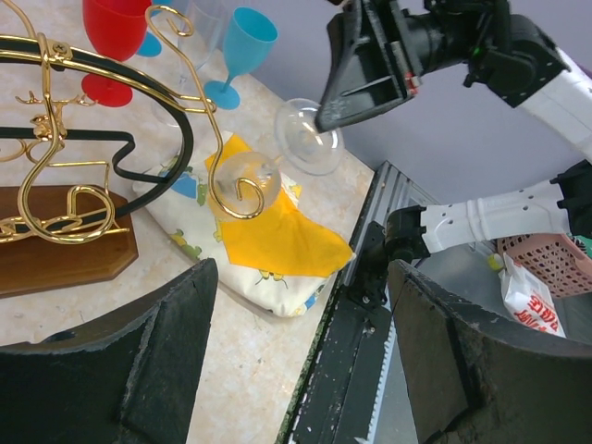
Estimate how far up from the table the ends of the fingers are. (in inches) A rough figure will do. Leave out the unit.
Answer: 14
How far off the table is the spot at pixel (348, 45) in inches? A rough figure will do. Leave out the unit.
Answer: 14
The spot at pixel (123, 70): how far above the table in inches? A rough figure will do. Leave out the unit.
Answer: 11
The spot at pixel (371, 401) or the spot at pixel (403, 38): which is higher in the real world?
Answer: spot at pixel (403, 38)
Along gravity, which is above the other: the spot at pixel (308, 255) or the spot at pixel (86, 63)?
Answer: spot at pixel (86, 63)
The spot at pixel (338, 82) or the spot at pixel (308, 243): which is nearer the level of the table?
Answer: spot at pixel (308, 243)
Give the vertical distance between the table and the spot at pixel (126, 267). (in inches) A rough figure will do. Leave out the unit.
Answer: 0
